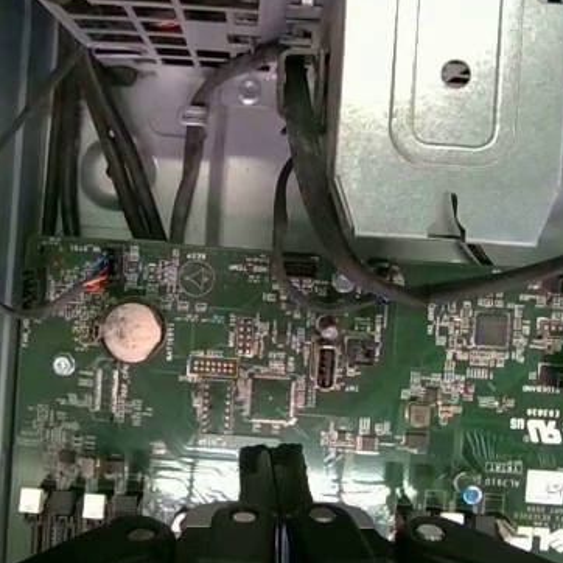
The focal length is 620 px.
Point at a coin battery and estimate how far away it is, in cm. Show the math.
Pixel: (129, 328)
Edges: (110, 352), (152, 309)
Size in pixels = sqrt((152 - 110)^2 + (352 - 309)^2) = 60 px
True size ≈ 2.1 cm
Distance from the camera = focal length * true size / size in pixels = 620 * 2.1 / 60 = 21.7 cm
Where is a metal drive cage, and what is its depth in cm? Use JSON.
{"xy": [447, 66], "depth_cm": 13.1}
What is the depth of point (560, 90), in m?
0.130
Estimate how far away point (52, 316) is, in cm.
21.5
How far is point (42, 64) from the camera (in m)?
0.212
